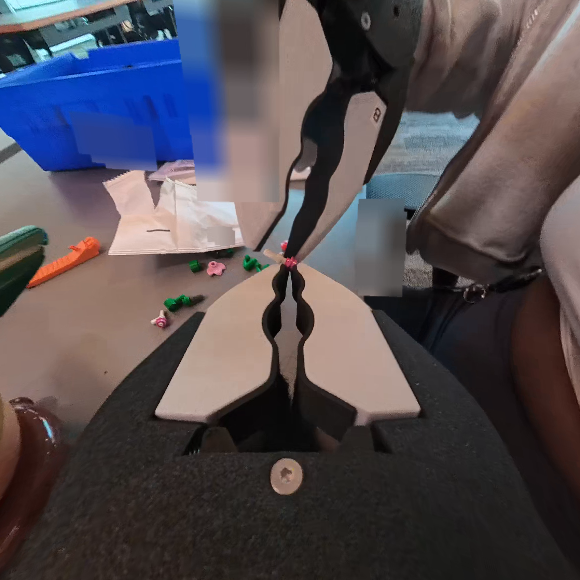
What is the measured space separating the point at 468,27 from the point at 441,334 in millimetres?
253

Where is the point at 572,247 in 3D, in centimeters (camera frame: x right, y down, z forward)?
(15.2, -2.3, 14.9)

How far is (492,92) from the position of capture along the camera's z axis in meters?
0.249

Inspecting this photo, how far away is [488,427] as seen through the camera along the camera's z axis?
0.061 metres

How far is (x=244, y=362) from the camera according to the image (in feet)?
0.252

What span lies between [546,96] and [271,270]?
0.226m

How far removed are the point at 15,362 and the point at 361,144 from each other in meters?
0.269

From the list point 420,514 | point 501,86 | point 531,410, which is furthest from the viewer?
point 501,86

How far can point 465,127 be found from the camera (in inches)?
72.89

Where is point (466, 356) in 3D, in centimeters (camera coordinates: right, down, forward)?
(14.6, 5.5, 23.1)

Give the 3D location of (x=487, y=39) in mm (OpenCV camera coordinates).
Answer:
(154, -196, 214)

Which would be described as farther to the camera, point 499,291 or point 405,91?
point 499,291

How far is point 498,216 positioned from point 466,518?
0.254 metres

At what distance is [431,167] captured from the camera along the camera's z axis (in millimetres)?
1566

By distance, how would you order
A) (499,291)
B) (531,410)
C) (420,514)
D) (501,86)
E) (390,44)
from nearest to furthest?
1. (420,514)
2. (390,44)
3. (531,410)
4. (501,86)
5. (499,291)

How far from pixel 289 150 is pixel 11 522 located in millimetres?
194

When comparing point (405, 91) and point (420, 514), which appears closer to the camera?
point (420, 514)

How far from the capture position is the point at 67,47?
335.0 cm

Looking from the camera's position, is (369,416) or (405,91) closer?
(369,416)

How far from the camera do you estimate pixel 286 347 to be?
0.184 metres

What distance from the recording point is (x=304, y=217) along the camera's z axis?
0.443 feet

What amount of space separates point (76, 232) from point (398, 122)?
1.064 ft

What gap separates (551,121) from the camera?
0.186 meters
